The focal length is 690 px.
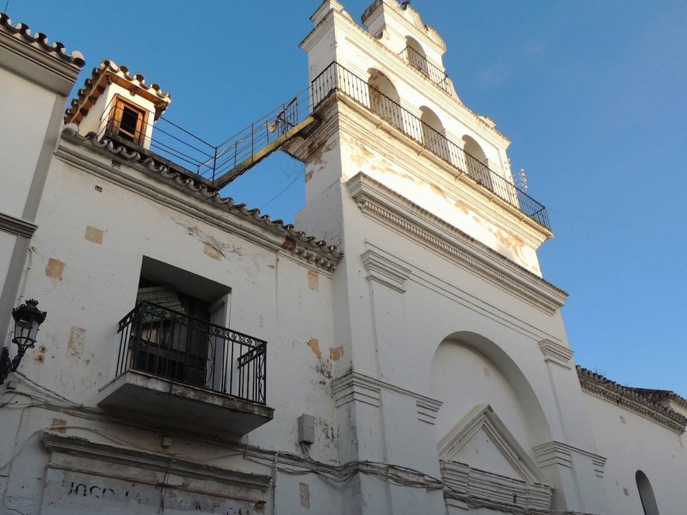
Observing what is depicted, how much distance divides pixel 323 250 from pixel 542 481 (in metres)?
6.05

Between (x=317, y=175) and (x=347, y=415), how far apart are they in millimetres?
4795

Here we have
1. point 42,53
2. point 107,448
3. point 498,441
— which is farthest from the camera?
point 498,441

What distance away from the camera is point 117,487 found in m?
7.21

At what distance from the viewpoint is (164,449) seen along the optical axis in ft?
25.5

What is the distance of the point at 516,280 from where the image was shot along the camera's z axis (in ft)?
46.6

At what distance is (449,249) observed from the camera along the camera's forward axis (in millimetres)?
12892

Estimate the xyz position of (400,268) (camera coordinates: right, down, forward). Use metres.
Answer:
(0.96, 0.18, 11.55)

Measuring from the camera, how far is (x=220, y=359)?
8.96m

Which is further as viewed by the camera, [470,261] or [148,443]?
[470,261]

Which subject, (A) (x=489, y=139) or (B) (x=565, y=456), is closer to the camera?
(B) (x=565, y=456)

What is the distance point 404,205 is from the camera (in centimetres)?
1223

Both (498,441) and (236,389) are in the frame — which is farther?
(498,441)

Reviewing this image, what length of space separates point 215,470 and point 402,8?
48.6ft

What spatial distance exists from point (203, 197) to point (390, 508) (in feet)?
16.1

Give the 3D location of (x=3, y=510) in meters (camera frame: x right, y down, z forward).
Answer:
(-3.15, 2.34, 6.37)

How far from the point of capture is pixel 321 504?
884cm

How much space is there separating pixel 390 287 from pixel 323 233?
1487 mm

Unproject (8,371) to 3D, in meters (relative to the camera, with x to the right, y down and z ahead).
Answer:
(-3.25, 1.11, 6.68)

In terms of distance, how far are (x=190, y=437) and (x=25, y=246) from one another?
2.85 meters

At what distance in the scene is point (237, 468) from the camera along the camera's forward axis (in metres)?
8.31

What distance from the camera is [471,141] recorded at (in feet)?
56.9

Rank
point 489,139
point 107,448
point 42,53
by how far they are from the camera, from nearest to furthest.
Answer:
point 107,448 < point 42,53 < point 489,139
